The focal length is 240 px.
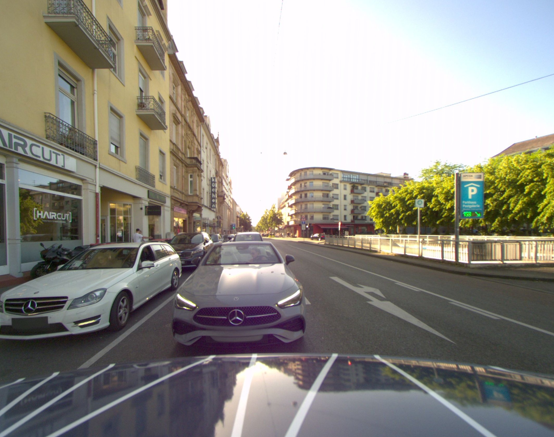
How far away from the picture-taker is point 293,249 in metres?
23.0

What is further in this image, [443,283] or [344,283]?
[443,283]

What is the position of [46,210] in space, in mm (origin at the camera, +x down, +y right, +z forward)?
(-382, -10782, 10155)

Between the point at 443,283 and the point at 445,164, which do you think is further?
the point at 445,164

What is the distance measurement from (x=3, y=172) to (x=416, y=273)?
559 inches

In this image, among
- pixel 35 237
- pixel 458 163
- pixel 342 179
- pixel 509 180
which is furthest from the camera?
pixel 342 179

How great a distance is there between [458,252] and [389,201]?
2413 centimetres

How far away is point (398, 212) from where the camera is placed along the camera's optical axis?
105 ft

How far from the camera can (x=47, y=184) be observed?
892 centimetres

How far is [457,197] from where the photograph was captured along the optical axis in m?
11.1

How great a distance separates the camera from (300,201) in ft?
206

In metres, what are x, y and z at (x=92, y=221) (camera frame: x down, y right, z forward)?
(0.12, -7.74, 9.26)

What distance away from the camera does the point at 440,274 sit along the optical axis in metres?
10.2

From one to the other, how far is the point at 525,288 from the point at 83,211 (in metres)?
15.4

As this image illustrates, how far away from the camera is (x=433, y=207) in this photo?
1075 inches

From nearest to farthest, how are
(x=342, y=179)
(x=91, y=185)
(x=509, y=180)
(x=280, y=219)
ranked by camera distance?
(x=91, y=185) → (x=509, y=180) → (x=342, y=179) → (x=280, y=219)

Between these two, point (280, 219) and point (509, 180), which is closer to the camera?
point (509, 180)

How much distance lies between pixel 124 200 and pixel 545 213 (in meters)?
26.6

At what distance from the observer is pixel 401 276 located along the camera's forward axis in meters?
9.38

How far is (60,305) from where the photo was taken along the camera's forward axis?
299 centimetres

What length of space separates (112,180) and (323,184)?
5749 centimetres

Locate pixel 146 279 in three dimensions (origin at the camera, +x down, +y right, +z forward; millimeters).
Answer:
(1273, -2754, 4646)

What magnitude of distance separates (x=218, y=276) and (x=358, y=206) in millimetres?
70604
